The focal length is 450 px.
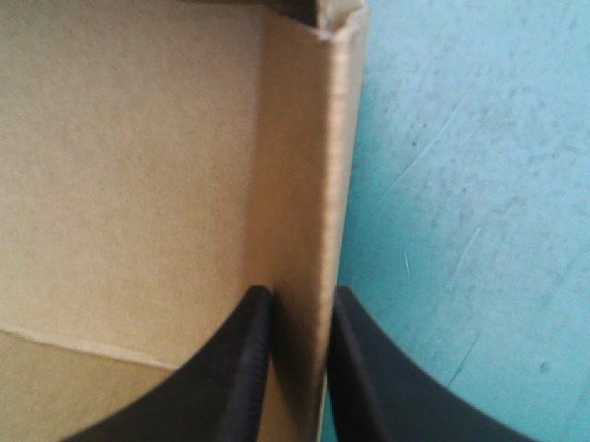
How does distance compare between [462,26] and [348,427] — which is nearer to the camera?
[348,427]

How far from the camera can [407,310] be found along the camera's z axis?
0.720 feet

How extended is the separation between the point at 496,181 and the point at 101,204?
18.0 cm

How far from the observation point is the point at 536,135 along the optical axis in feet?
0.679

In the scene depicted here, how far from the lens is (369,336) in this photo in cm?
9.2

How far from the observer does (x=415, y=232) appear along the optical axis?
21.7 cm

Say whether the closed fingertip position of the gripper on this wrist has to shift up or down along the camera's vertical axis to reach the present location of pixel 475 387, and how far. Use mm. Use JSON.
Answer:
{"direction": "down", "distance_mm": 56}

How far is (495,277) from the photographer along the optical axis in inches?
8.36

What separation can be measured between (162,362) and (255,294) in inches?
5.25

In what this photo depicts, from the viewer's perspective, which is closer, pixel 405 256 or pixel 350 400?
pixel 350 400

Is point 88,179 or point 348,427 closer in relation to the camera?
point 348,427

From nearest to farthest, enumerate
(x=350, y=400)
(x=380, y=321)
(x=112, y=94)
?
(x=350, y=400)
(x=112, y=94)
(x=380, y=321)

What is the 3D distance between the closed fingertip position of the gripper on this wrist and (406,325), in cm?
11.4

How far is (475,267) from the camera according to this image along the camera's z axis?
21.4 centimetres

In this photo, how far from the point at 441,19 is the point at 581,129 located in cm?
7.9

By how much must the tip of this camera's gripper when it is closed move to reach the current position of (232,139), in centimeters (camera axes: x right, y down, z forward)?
(-2.7, -5.8, 7.0)

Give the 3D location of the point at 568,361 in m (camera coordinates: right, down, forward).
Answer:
(0.124, 0.074, 0.208)

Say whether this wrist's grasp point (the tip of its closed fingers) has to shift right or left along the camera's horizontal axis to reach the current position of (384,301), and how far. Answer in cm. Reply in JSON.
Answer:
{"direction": "right", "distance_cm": 4.3}

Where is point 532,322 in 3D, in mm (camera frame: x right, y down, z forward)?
(109, 56, 210)

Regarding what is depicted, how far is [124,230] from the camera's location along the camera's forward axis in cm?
20.8

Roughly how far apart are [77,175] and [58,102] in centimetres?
3.2

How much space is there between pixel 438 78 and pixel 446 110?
0.049 feet

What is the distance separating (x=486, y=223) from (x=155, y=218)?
0.151 meters

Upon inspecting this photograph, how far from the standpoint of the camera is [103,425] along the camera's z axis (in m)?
0.062

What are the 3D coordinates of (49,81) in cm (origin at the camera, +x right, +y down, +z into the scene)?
(-10.5, -5.1, 19.8)

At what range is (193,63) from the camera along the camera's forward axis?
0.189 m

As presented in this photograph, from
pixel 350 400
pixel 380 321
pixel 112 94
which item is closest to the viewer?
pixel 350 400
